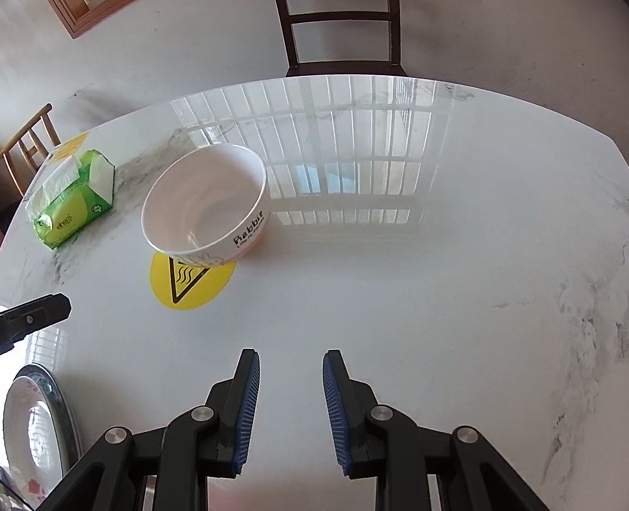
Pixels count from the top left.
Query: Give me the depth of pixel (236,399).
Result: Estimated at 0.080 m.
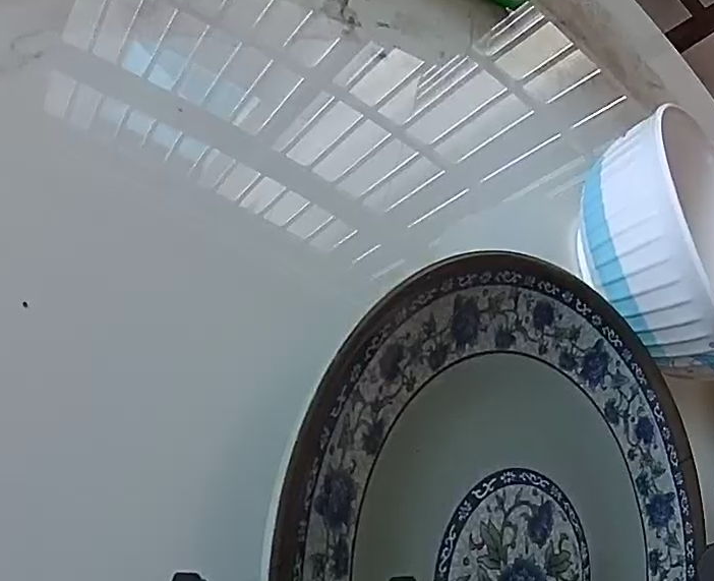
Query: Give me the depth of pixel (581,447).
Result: Estimated at 0.202 m.
